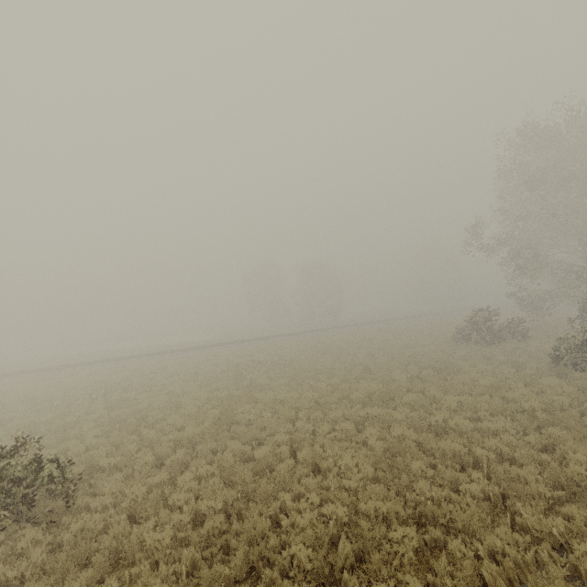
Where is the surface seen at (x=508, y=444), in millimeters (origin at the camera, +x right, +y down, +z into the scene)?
(6103, 4281, 8328)

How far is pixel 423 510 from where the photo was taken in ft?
19.9

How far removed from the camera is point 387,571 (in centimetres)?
480

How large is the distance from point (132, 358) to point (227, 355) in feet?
34.9

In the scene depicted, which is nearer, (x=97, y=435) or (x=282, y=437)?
(x=282, y=437)

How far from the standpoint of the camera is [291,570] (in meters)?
5.38

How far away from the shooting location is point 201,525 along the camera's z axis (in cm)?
673

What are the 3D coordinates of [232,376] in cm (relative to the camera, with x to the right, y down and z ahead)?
(-404, 550, 1944)

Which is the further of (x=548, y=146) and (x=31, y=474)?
(x=548, y=146)

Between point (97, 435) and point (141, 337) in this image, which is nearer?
point (97, 435)

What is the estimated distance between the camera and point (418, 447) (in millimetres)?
9227

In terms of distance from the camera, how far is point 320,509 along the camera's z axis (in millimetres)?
6418

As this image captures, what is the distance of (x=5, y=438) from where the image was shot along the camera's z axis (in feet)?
40.3

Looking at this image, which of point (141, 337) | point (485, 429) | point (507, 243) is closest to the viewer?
point (485, 429)

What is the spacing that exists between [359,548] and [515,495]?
3.62 m

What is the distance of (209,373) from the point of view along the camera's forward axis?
64.0 ft

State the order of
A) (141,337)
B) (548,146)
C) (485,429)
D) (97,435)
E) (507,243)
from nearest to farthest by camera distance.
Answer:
(485,429)
(97,435)
(548,146)
(507,243)
(141,337)

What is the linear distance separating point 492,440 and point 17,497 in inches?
460

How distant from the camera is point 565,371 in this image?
14.0m

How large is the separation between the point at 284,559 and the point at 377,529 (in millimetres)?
1810

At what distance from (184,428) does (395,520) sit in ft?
30.1
